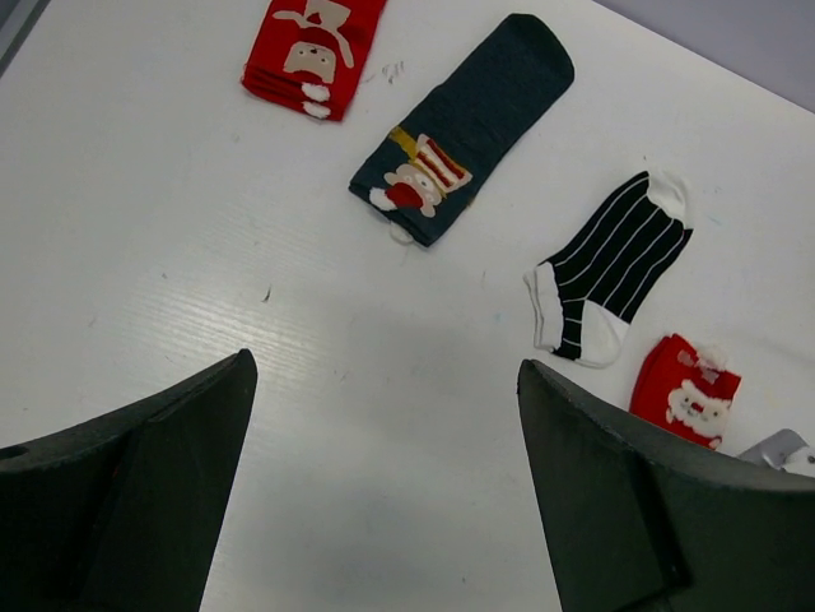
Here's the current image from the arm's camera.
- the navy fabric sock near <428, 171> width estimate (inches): 3.1
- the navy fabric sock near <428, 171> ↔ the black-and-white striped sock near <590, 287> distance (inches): 6.4
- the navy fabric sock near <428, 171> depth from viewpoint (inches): 15.4
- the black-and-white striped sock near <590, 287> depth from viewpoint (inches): 16.0
